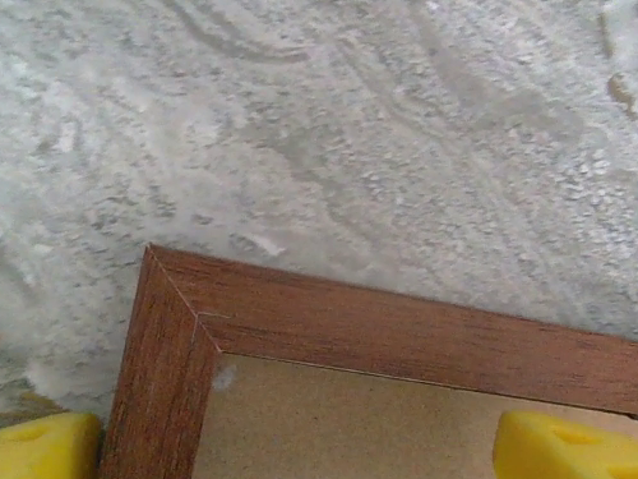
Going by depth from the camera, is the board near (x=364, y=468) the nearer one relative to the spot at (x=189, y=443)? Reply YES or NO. NO
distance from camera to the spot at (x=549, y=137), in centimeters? 11.8 centimeters.
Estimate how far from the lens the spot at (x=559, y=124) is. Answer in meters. Close to 0.119 meters.
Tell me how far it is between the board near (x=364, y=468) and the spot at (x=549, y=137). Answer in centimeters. About 8.4 centimeters.
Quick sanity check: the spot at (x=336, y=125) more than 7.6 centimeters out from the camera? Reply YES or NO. YES
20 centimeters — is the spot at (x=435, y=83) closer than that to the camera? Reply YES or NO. YES
